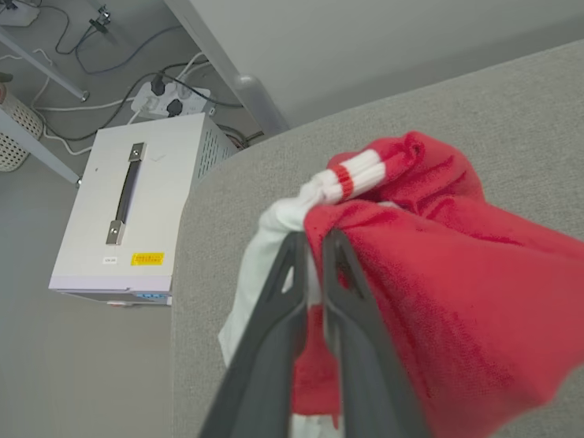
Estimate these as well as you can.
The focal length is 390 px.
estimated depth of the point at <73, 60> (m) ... 1.243
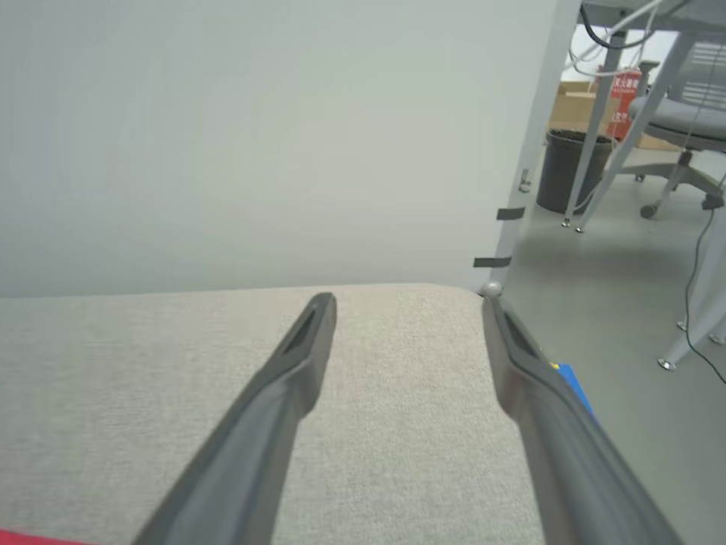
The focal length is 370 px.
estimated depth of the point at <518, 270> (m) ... 1.267
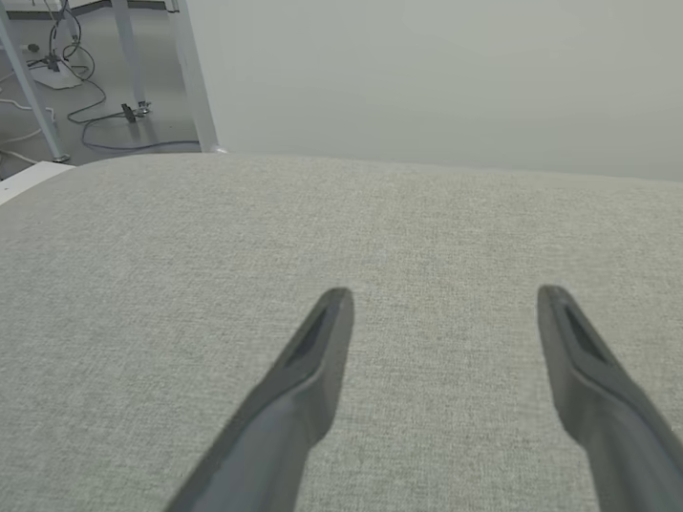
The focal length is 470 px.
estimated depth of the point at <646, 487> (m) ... 0.055
